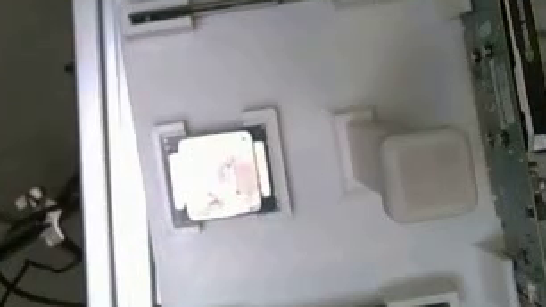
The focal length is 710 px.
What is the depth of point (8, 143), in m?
1.25
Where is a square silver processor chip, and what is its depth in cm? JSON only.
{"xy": [218, 170], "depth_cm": 35.6}
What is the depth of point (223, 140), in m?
0.35
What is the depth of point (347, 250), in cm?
36.7
